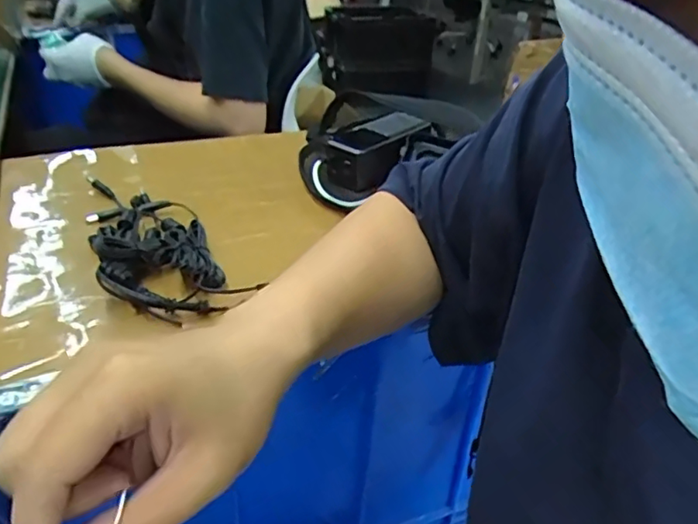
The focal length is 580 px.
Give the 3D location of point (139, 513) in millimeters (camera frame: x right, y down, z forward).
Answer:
(-76, 92, 212)

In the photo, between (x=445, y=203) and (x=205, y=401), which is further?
(x=445, y=203)

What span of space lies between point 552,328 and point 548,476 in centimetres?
7.3

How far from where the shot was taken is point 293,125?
1.048 meters

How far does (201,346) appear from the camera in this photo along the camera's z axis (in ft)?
0.799

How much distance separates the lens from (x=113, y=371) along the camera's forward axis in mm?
209

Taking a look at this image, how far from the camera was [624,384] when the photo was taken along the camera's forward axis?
242 mm

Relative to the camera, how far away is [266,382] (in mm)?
254

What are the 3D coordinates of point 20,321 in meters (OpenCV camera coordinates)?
(-0.237, 0.043, 0.421)

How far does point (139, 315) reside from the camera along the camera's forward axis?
43.0 centimetres

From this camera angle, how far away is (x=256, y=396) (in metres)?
0.248

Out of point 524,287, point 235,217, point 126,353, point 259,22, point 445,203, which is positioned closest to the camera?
point 126,353

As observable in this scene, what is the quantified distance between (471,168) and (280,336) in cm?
15.9

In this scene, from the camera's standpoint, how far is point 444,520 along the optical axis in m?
0.668

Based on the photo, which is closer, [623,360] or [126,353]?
[126,353]

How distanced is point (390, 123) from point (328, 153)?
0.120 metres

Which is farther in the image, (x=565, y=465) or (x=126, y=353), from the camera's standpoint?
(x=565, y=465)

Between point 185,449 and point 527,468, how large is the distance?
178 mm

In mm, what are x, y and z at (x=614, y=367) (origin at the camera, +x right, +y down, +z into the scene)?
(113, 45, 247)

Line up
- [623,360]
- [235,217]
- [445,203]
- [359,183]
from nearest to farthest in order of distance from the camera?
[623,360], [445,203], [235,217], [359,183]

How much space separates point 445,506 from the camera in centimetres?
66.2

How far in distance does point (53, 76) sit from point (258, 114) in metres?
0.355

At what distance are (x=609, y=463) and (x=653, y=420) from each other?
3.4 cm
